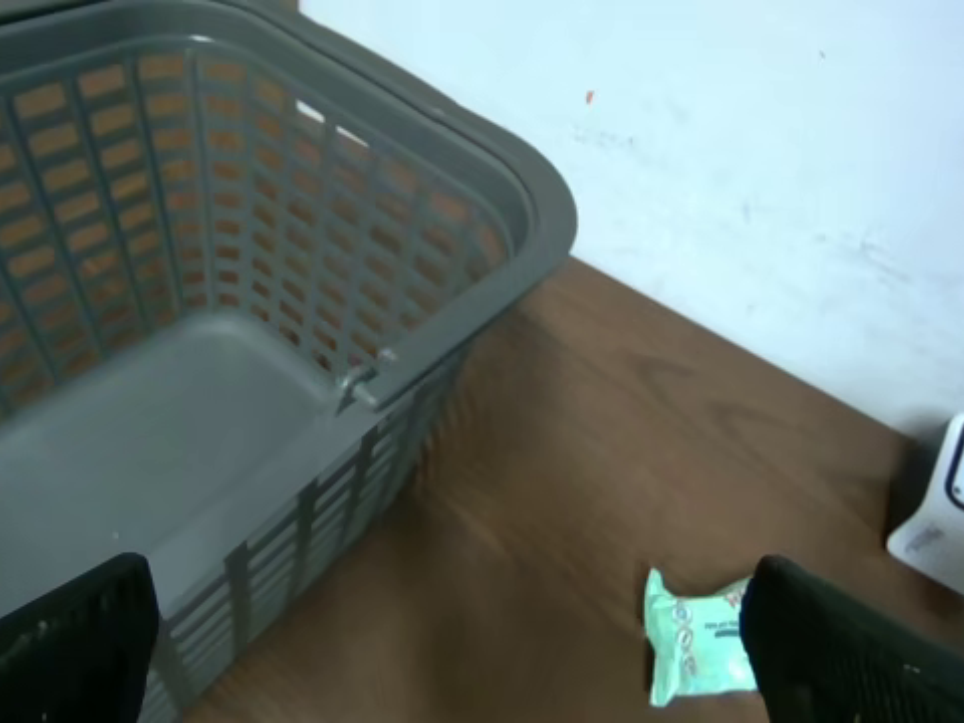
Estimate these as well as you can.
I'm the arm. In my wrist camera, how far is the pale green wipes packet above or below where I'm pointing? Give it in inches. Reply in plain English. 10.8 in down.
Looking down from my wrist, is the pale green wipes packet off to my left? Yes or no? No.
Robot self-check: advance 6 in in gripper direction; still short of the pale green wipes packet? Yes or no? Yes.
